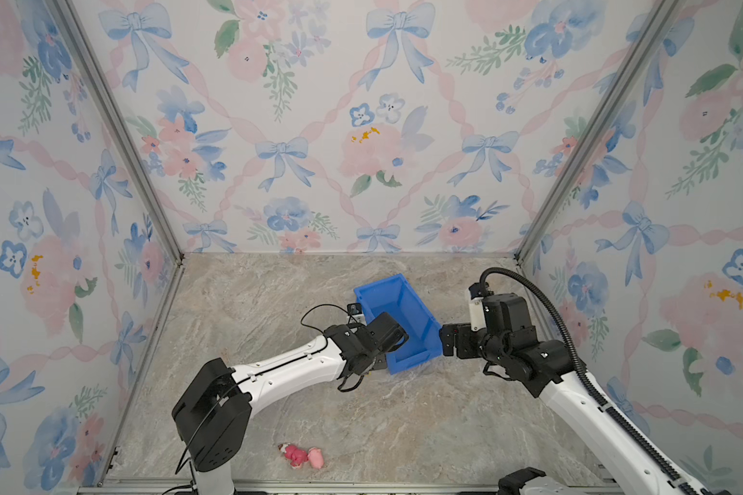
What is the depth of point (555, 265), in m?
1.08
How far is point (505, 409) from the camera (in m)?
0.90
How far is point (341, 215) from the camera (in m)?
1.14
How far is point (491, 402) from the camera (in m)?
0.91
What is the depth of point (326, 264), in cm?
120.0
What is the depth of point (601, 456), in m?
0.46
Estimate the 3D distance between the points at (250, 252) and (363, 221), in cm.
39.7
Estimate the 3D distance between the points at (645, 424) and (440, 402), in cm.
42.1
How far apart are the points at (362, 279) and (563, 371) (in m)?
0.71
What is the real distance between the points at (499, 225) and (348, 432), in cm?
80.8
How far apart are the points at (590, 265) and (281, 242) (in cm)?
90.0
